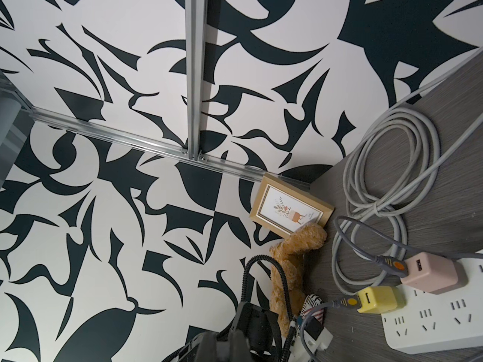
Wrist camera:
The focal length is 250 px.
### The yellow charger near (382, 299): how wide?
About 0.034 metres.

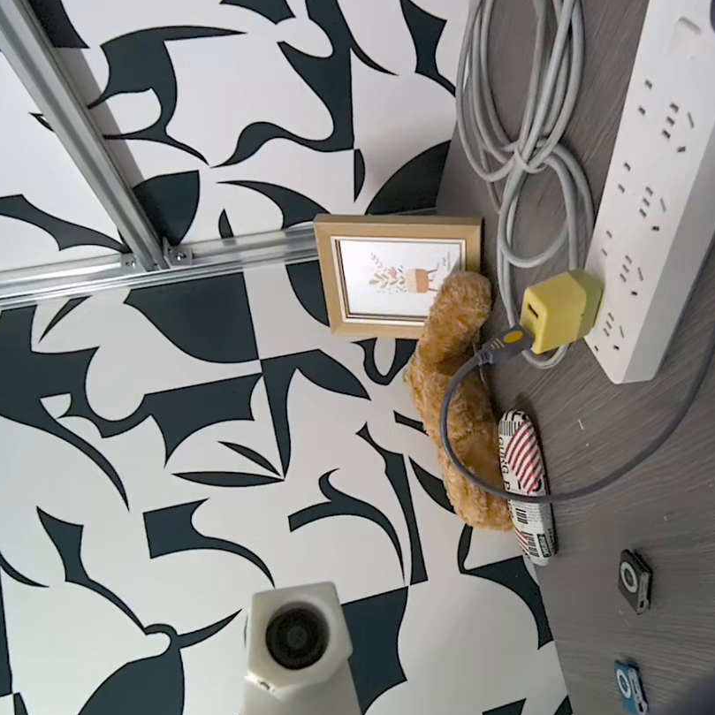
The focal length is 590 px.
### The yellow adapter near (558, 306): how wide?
About 0.054 metres.

